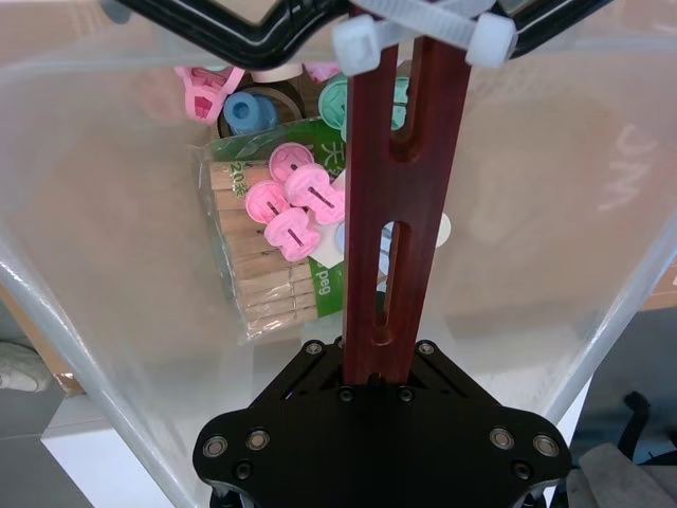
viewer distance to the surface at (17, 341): 968 millimetres
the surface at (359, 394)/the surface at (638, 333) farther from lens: The surface at (638, 333)
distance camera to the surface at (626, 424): 1298 millimetres
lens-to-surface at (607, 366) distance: 1186 millimetres
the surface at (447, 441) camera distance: 107 millimetres
